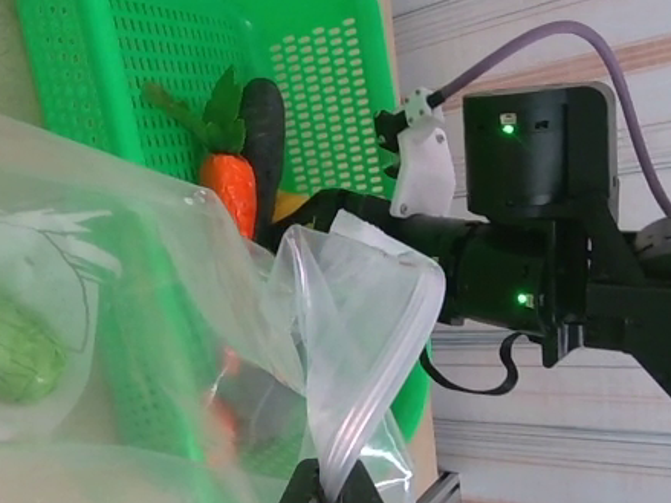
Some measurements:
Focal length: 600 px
Q1. So how far is the spot at (414, 121) from the spot at (602, 92) (m)? Digits only.
A1. 0.112

Q2. If I'm looking through this camera, how far away is the spot at (278, 19) (m)? Digits only.
A2. 0.458

Q3. What distance is the spot at (414, 121) from the camera at (m)? Digits only.
A3. 0.355

Q4. quick check: the spot at (664, 442) or the spot at (596, 86) closer to cam?
A4. spot at (596, 86)

Q5. Quick one: depth of the spot at (570, 363) (m)? Digits only.
A5. 0.689

Q6. Would the spot at (286, 107) be more than 1.2 m from the camera in this shot? Answer yes or no.
A6. No

Q7. What distance is the spot at (602, 92) from the camera at (m)? Digits only.
A7. 0.269

Q8. What's the length of the vector from the spot at (664, 442) to the spot at (286, 107) (m)? Digits only.
A8. 0.539

